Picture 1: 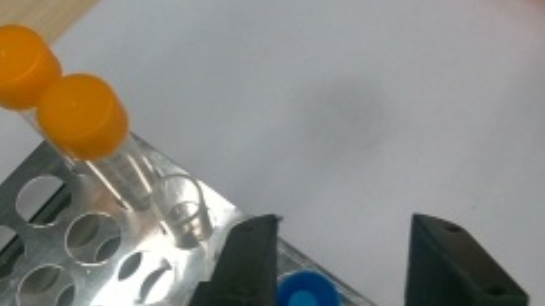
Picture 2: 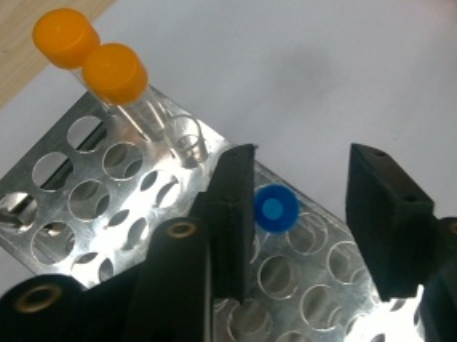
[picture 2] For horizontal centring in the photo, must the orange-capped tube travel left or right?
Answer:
right
